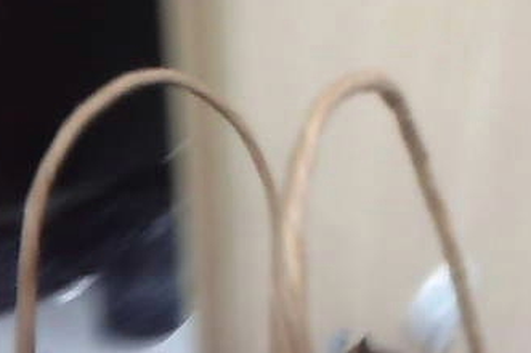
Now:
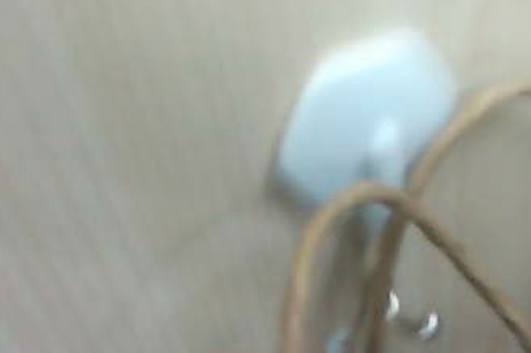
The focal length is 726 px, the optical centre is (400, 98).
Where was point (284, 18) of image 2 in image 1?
[426, 258]
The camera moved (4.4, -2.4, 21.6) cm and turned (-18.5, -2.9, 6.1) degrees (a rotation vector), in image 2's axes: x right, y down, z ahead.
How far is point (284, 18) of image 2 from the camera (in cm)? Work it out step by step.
Match in image 1: (426, 258)
Lens distortion: small
Corrected for the turn = (426, 258) rotated by (18.5, 2.9, -6.1) degrees = (467, 16)
Shift in x = 467 - 284 = 183 px
Pixels from centre = 467 - 400 = 67 px
Depth = (focal length * move right - pixels from centre * move ahead) / shift = (726 * 4.4 - 67 * 21.6) / 183 = (3194.4 - 1447.2) / 183 = 1747.2 / 183 = 9.5 cm
